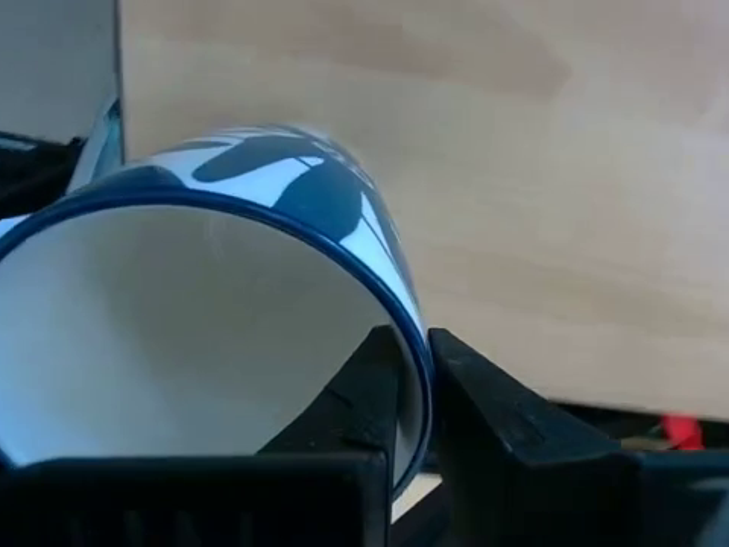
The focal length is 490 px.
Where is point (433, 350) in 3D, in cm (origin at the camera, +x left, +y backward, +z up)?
(-1.3, -9.3, -1.4)

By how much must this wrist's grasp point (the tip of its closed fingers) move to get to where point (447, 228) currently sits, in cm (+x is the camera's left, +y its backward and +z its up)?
(-1.9, -8.4, 3.6)

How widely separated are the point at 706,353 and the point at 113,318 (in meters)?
0.23

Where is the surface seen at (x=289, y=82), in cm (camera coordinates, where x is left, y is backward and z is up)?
(2.6, -16.9, 6.5)

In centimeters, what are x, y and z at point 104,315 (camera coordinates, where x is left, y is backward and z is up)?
(6.1, -11.8, -1.0)

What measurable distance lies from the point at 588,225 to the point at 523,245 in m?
0.03

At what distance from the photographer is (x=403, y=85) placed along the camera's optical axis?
0.17 metres

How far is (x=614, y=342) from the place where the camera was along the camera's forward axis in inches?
8.48

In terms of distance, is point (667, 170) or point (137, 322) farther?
point (667, 170)

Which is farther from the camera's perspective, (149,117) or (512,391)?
(149,117)

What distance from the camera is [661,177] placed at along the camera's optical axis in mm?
181

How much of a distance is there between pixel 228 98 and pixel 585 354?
181 millimetres

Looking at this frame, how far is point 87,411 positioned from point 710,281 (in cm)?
22.5

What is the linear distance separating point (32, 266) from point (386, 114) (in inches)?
4.64

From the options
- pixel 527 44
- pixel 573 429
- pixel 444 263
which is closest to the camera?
pixel 573 429

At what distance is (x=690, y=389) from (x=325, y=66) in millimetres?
215

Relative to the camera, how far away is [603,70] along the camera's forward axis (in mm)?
165

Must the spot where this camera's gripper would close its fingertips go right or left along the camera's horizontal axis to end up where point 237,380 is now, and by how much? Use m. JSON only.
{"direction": "left", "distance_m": 0.047}

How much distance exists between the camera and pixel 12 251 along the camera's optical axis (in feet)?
0.31

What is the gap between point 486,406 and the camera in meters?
0.07

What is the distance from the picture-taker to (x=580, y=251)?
0.641 feet

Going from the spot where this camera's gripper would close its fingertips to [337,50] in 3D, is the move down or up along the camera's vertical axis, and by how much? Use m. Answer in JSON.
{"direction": "up", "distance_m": 0.092}

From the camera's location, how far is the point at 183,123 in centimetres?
17.7

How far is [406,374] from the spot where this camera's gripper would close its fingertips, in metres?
0.02

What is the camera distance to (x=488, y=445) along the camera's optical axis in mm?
64

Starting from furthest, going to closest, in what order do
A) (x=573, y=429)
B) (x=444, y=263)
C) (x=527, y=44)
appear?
1. (x=444, y=263)
2. (x=527, y=44)
3. (x=573, y=429)

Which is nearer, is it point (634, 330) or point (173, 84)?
point (173, 84)
